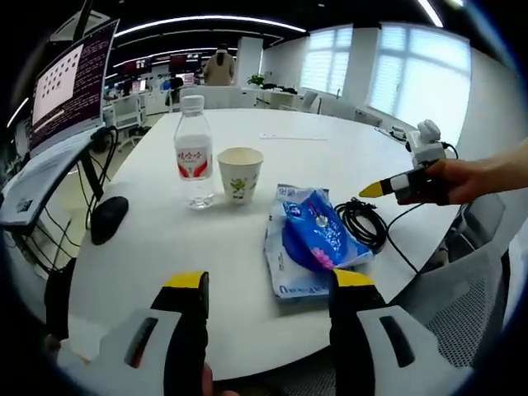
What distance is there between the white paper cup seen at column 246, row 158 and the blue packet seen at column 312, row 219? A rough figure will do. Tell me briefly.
Around 14 centimeters, point to point.
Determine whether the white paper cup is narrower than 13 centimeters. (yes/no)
yes
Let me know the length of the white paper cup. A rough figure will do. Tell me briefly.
Approximately 9 centimeters.
